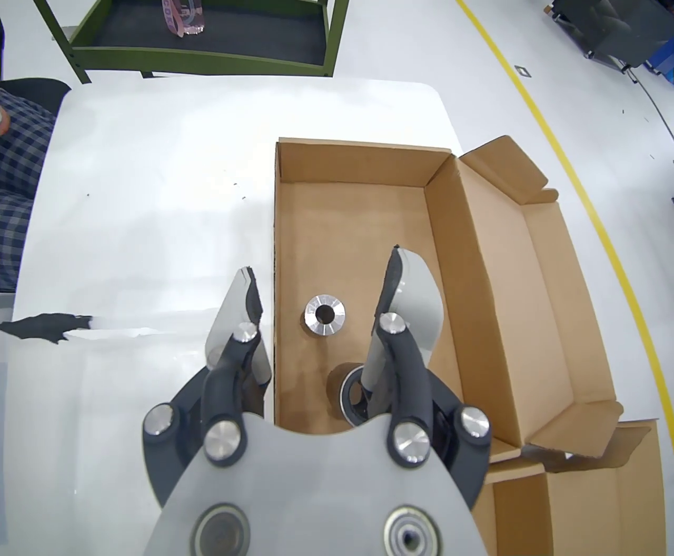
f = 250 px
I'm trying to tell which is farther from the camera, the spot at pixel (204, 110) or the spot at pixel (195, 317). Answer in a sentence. The spot at pixel (204, 110) is deeper.
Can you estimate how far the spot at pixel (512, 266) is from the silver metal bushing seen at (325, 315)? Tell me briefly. Around 0.234 m.
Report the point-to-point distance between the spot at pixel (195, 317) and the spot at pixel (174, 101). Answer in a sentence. It's about 0.315 m.
